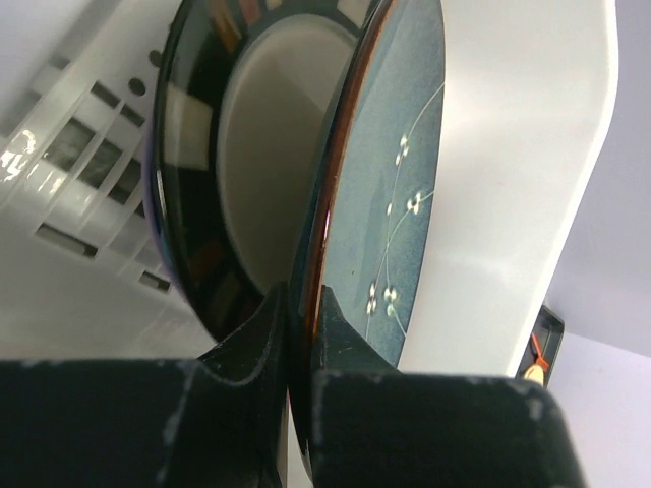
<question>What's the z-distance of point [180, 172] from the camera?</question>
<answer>0.136 m.</answer>
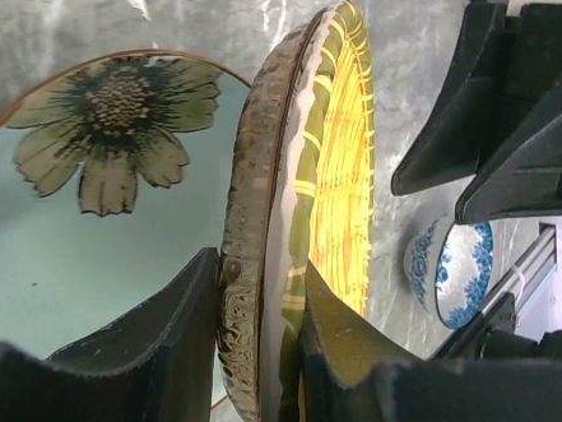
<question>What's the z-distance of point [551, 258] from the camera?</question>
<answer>0.843 m.</answer>
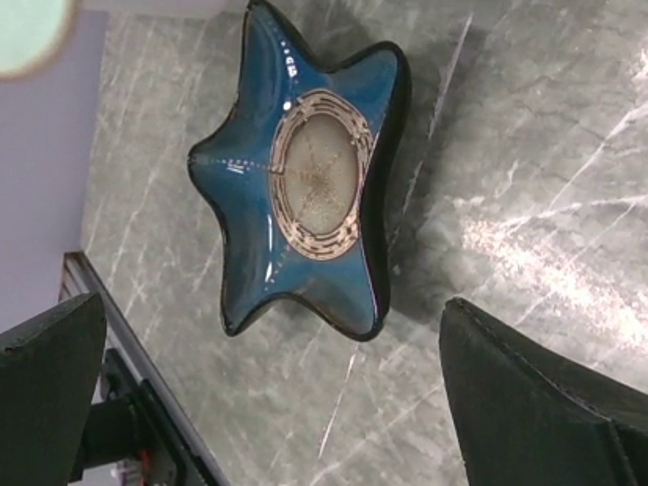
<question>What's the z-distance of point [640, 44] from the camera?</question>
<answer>0.241 m.</answer>
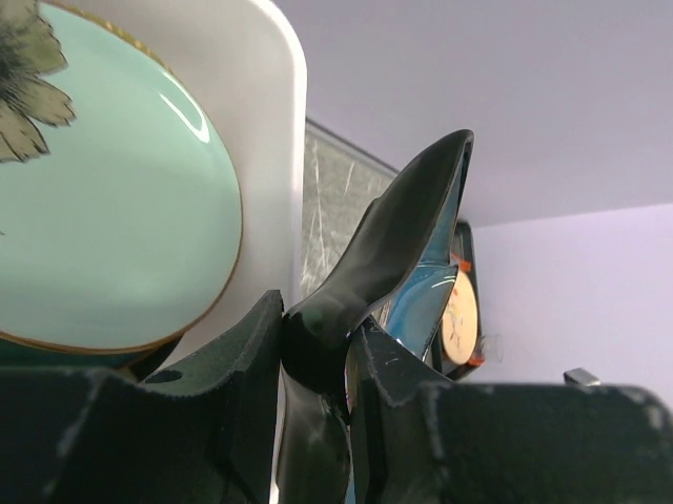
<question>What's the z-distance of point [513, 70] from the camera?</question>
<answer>0.462 m.</answer>
